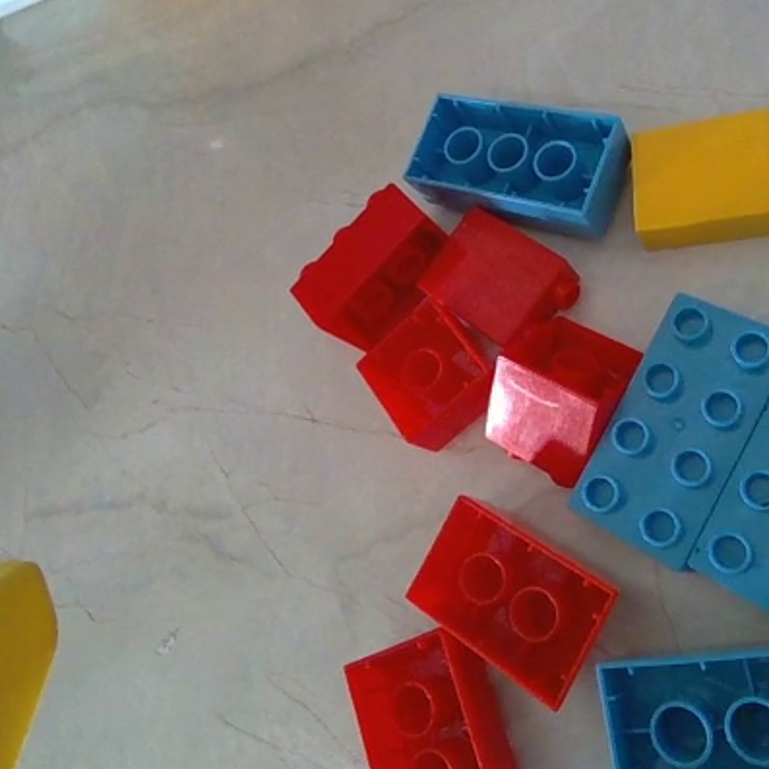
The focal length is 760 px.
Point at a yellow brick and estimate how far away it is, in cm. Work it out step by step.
Pixel: (707, 177)
Endpoints: (707, 118), (723, 241)
Size in pixels = √((723 − 707)² + (241 − 118)²) = 124 px
True size ≈ 3.5 cm
Distance = focal length × true size / size in pixels = 760 × 3.5 / 124 = 21.5 cm
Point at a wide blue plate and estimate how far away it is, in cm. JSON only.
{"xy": [756, 434], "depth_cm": 17.8}
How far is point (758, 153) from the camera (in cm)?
20.4
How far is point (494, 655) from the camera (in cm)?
18.9
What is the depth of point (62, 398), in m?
0.323
